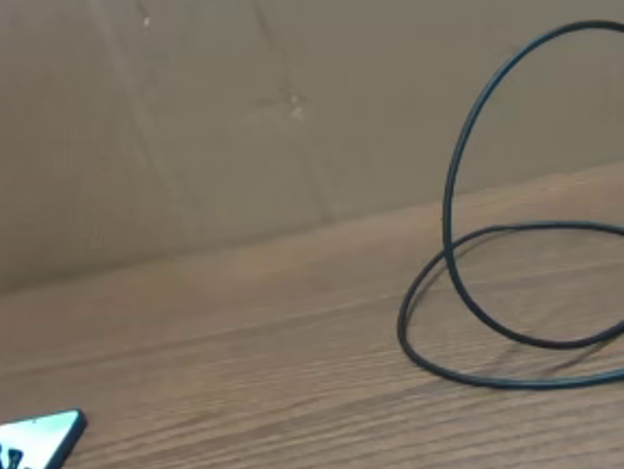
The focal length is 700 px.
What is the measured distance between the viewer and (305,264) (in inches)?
23.72

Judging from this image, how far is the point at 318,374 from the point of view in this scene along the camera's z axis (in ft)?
1.482

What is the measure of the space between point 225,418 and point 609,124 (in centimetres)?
39.3

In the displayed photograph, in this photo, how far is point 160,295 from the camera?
2.116 feet

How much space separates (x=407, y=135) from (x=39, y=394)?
36.3cm

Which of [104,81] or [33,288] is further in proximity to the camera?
[33,288]

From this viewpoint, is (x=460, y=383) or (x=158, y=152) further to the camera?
(x=158, y=152)

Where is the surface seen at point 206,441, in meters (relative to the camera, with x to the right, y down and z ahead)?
(-0.062, 0.124, 0.429)

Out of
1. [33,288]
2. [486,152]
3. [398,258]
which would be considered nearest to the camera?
[398,258]

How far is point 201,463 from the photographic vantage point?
1.350 feet

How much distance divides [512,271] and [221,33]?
320 millimetres

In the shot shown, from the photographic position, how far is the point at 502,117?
23.26 inches

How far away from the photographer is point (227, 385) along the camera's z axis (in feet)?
1.566

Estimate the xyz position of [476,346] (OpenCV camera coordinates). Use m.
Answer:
(0.101, 0.069, 0.423)

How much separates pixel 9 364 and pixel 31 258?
0.177m

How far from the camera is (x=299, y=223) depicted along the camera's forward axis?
2.222 feet

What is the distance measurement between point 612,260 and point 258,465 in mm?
265

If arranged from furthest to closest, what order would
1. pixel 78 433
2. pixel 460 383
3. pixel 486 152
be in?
1. pixel 486 152
2. pixel 78 433
3. pixel 460 383

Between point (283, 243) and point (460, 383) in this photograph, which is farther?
point (283, 243)

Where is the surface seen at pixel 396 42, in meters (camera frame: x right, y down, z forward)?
(0.071, -0.160, 0.580)

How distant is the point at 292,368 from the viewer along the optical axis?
0.470 m

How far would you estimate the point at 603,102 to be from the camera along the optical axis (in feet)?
1.861

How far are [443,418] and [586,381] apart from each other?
3.10 inches
